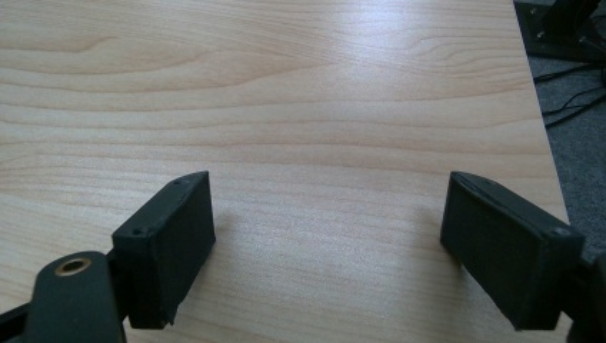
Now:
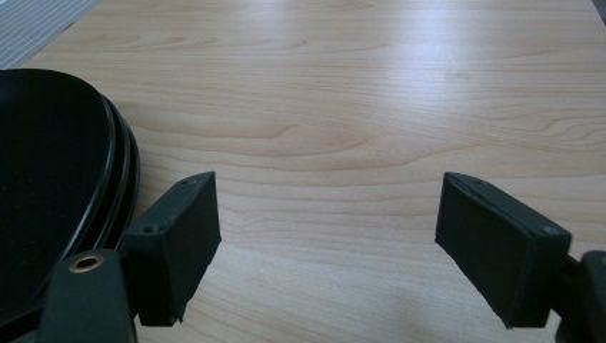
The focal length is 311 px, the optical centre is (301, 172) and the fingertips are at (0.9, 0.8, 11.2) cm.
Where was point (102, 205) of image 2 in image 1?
out of view
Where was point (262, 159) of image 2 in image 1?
[56, 77]
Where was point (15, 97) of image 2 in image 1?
out of view
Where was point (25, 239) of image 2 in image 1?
out of view
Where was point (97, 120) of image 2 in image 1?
out of view
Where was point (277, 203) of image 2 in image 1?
[59, 132]
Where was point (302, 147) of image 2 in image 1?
[114, 64]
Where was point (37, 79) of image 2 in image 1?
out of view
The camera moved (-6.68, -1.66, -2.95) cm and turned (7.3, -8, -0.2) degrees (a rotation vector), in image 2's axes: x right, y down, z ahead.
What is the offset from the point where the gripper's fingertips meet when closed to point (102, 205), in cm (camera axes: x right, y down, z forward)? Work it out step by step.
In image 1: out of view, so can't triangulate
Estimated depth ≈ 13.4 cm
Right of the camera = (x - centre x) * depth / focal length = (102 - 301) * 13.4 / 311 = -8.6 cm
Down from the camera = (y - centre y) * depth / focal length = (205 - 172) * 13.4 / 311 = 1.4 cm
From the fingertips = (right, down, depth) - fingertips = (-8.6, 1.4, 13.4) - (0.9, 0.8, 11.2) = (-9.5, 0.6, 2.2) cm
Between the fingers? no
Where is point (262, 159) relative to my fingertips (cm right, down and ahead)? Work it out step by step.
In image 1: (56, 77)
Lens distortion: small
Without the rotation = (56, 77) rotated by (-7.3, 8, 0.2) degrees = (126, 125)
Disparity in x = 126 - 262 = -136 px
Pixels from centre = 126 - 301 = -175 px
Depth = (focal length * move right - pixels from centre * move ahead) / disparity = (311 * (-6.68) - (-175) * (-2.95)) / (-136) = (-2077.48 - 516.25) / (-136) = -2593.73 / (-136) = 19.1 cm
Right of the camera = (x - centre x) * depth / focal length = (262 - 301) * 19.1 / 311 = -2.4 cm
Down from the camera = (y - centre y) * depth / focal length = (159 - 172) * 19.1 / 311 = -0.8 cm
From the fingertips = (right, down, depth) - fingertips = (-2.4, -0.8, 19.1) - (0.9, 0.8, 11.2) = (-3.3, -1.6, 7.9) cm
Between the fingers? no
